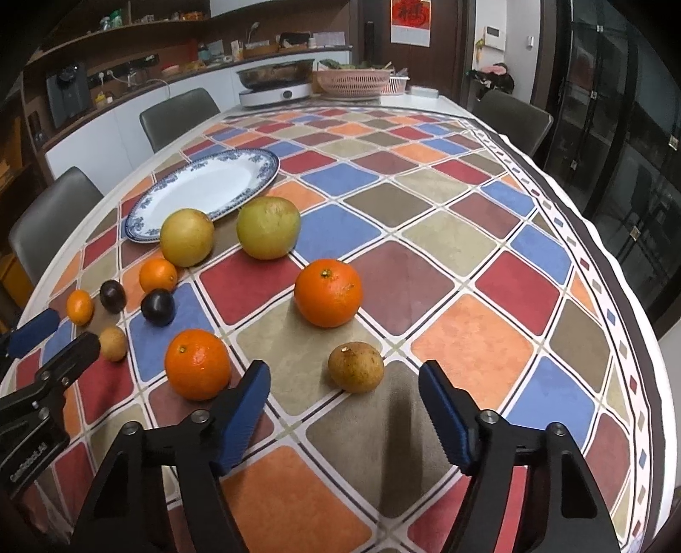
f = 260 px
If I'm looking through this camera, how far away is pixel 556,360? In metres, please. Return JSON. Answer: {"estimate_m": 0.136}
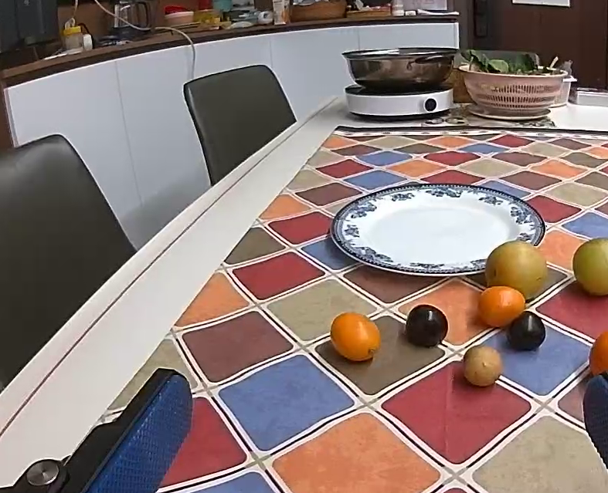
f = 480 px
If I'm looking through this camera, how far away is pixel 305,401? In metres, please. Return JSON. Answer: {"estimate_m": 0.288}
